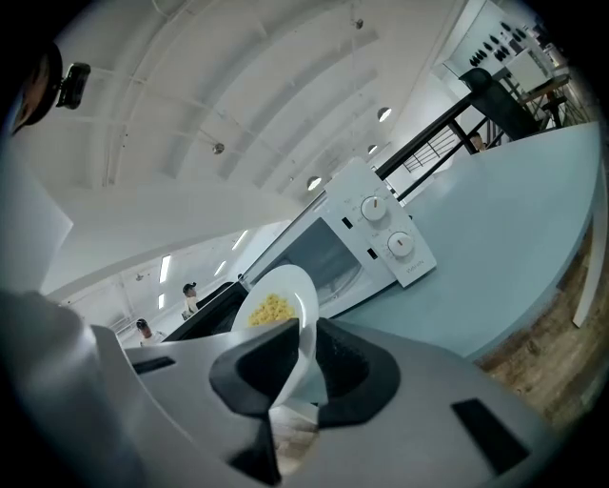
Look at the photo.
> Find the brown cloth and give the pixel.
not in view
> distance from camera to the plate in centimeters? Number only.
14
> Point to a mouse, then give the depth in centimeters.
can't see any mouse
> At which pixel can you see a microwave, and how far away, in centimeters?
(366, 237), 24 cm
